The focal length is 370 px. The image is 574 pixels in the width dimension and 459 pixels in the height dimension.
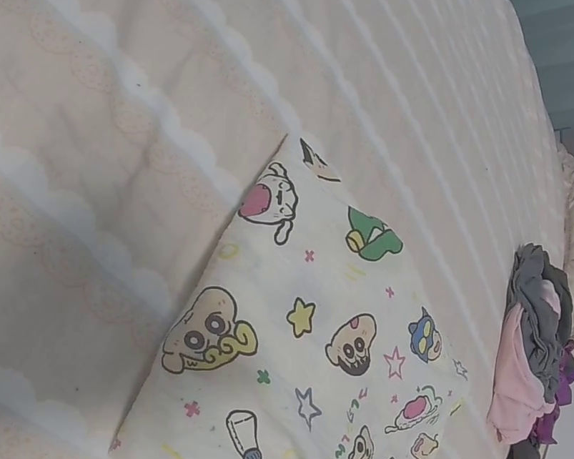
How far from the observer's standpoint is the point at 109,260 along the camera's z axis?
16.1 centimetres

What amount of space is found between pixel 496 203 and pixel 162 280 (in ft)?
1.855

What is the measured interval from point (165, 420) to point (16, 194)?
0.391 feet

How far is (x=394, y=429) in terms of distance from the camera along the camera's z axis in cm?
25.8

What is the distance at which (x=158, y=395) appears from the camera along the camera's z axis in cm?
14.5

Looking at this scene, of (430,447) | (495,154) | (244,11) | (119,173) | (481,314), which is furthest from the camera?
(495,154)

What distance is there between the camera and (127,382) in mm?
157

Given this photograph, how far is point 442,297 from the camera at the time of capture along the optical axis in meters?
0.403

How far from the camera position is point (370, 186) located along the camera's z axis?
0.318 m

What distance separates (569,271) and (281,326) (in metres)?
1.151

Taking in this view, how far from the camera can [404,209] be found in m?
0.356

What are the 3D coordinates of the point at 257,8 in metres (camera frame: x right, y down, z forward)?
(-0.017, -0.157, 0.251)

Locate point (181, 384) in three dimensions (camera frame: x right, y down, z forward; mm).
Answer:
(-46, 66, 147)

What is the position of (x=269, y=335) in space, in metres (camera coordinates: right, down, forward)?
(-0.008, 0.052, 0.178)

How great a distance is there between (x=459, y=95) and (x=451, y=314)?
30.1cm

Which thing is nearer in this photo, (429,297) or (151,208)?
(151,208)

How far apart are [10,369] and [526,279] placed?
2.455ft

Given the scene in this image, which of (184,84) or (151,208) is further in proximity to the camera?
(184,84)

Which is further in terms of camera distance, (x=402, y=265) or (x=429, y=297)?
(x=429, y=297)

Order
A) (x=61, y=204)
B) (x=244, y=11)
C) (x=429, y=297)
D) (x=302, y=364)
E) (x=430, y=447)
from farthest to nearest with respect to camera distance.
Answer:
(x=429, y=297), (x=430, y=447), (x=244, y=11), (x=302, y=364), (x=61, y=204)

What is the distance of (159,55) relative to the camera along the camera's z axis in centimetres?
19.4

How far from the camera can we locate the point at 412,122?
385 mm

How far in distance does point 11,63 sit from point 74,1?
50 mm
